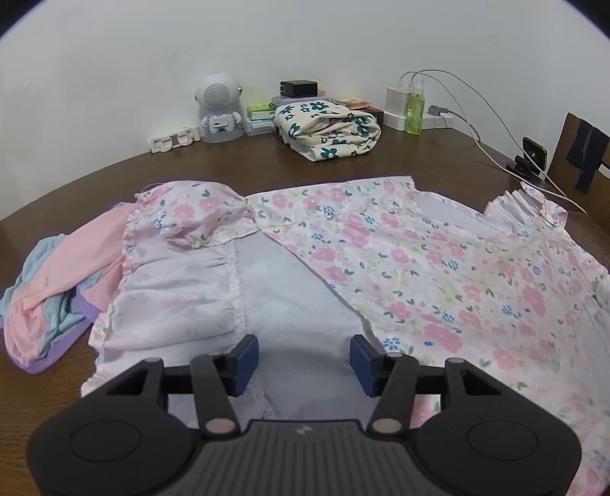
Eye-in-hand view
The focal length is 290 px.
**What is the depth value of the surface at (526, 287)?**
18.9 cm

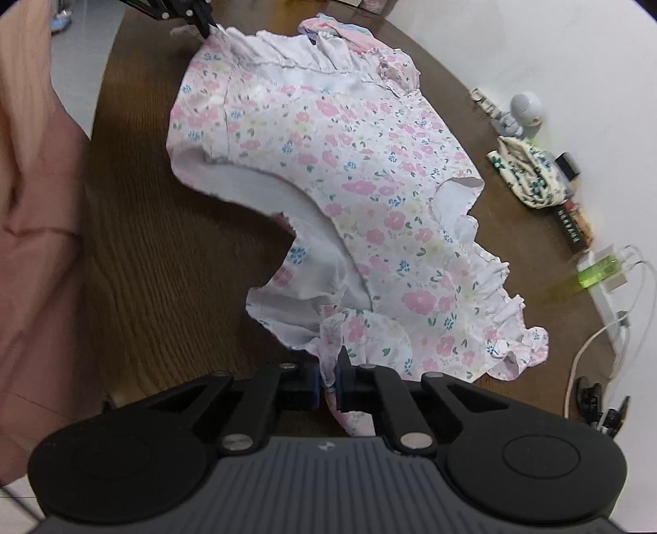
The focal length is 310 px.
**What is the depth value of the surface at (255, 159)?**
24.4 cm

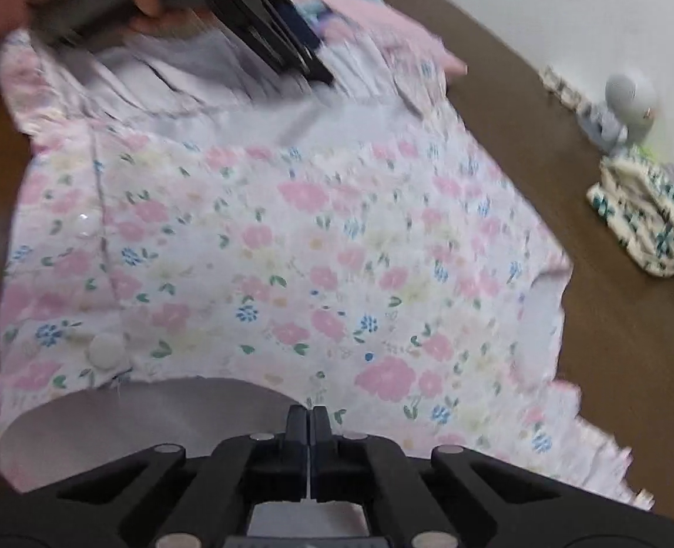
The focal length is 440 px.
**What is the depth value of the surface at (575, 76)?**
59.7 cm

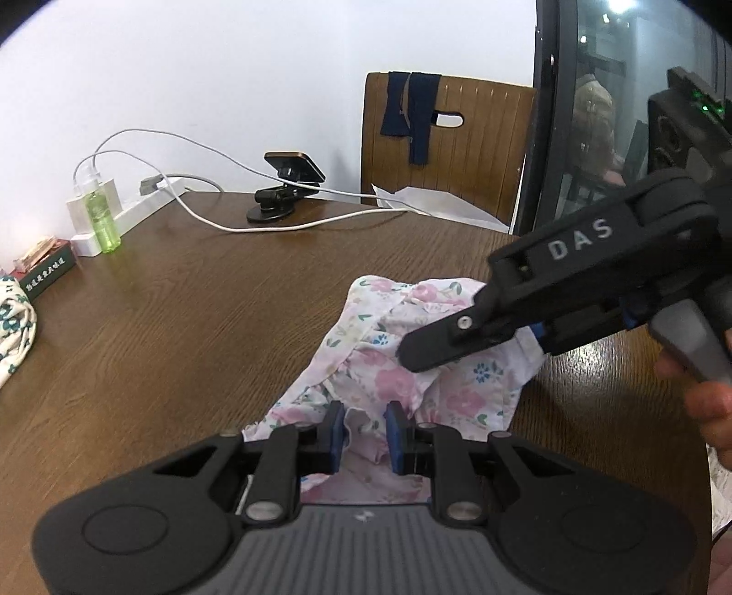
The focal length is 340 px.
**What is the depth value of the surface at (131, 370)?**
20.2 cm

